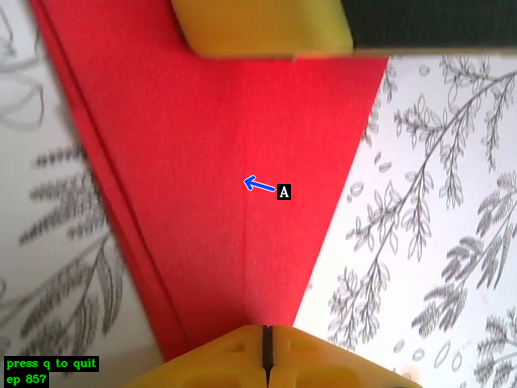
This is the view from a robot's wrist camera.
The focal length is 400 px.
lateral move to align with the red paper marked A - left by 0.5 centimetres
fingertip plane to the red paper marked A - 1.5 centimetres
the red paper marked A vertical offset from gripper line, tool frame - up by 3.6 centimetres
